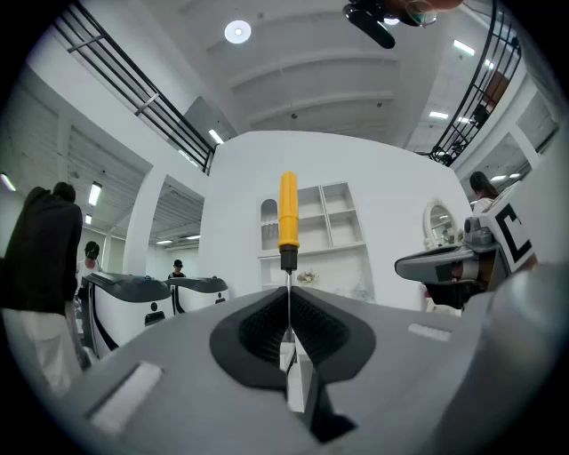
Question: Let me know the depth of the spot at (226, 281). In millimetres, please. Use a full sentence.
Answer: Measured from the camera, the spot at (226, 281) is 1499 mm away.

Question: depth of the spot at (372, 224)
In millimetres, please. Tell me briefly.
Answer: The depth of the spot at (372, 224) is 1184 mm.

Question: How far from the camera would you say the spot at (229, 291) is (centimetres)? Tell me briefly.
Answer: The spot at (229, 291) is at a depth of 145.2 cm.

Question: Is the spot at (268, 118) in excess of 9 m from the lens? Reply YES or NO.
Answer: NO

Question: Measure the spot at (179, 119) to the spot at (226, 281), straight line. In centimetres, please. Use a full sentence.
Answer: The vector from the spot at (179, 119) to the spot at (226, 281) has a length of 276.0 cm.

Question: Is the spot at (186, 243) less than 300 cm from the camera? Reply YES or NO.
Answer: NO

